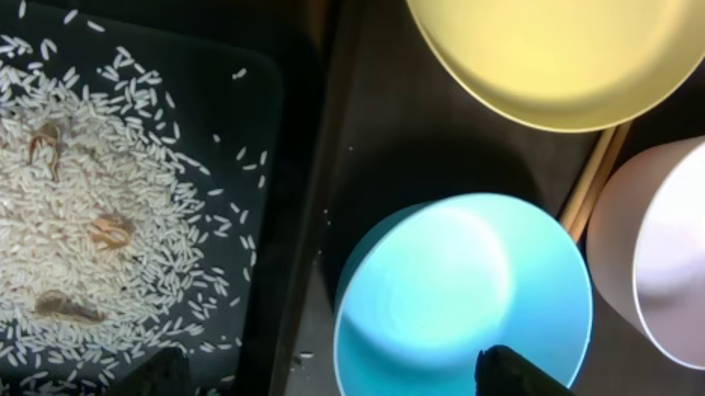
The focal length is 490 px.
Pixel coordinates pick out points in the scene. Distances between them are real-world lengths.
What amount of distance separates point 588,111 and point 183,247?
0.678 ft

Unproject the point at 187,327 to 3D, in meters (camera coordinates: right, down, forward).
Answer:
(-0.076, 0.059, 0.221)

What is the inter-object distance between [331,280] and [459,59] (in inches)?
4.80

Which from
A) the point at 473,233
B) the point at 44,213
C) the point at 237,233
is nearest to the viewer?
the point at 44,213

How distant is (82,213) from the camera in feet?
0.64

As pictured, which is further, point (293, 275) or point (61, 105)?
point (293, 275)

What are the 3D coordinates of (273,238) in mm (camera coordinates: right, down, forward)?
(-36, 18, 223)

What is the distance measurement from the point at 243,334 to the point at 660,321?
0.23 m

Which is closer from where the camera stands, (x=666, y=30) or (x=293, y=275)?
(x=293, y=275)

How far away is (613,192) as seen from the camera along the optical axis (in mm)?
258

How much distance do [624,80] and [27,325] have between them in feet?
1.00

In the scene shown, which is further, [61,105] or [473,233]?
[473,233]

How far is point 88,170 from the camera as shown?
0.19 meters

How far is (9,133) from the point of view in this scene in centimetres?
18.5

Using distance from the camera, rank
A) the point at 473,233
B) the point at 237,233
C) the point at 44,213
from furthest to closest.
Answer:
the point at 473,233 > the point at 237,233 > the point at 44,213

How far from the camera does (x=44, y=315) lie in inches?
7.89

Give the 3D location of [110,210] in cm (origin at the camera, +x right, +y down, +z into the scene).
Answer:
(-10.0, 0.5, 19.8)

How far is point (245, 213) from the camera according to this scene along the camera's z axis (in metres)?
0.22

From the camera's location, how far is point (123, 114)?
0.20 meters

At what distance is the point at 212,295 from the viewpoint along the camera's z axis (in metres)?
0.22

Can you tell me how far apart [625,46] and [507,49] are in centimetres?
6.7

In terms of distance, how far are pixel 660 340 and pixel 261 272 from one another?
20.7cm

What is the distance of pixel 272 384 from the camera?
0.20 m
